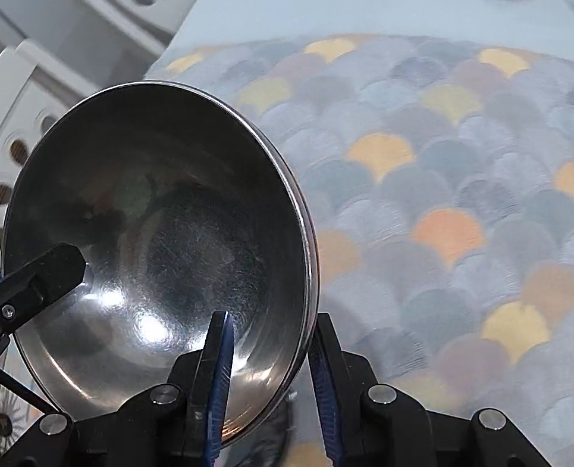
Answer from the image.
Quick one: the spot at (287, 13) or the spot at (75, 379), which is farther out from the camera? the spot at (287, 13)
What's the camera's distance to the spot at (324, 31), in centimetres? about 39.4 cm
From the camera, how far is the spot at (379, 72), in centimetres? about 33.6 cm
